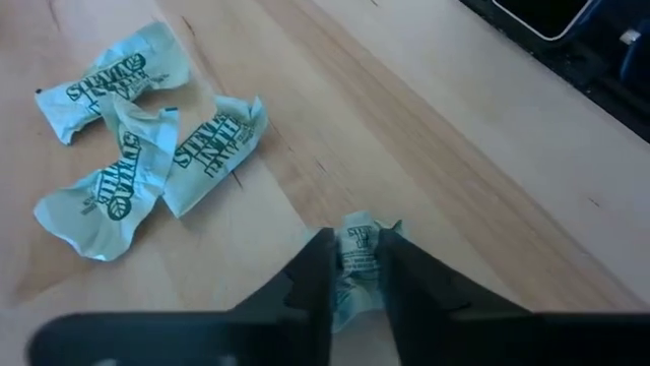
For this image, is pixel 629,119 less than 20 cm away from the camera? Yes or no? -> Yes.
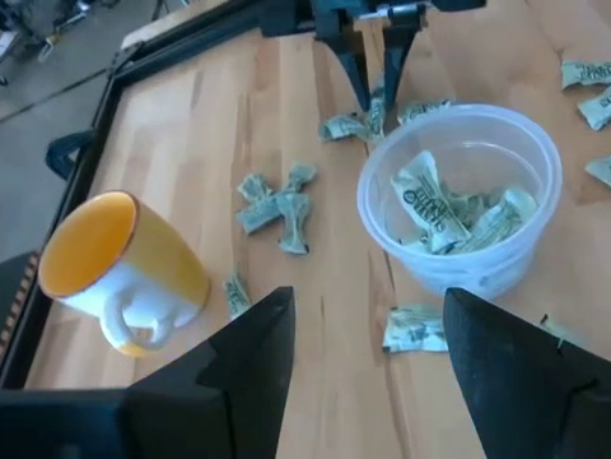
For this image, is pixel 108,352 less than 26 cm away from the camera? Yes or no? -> No.
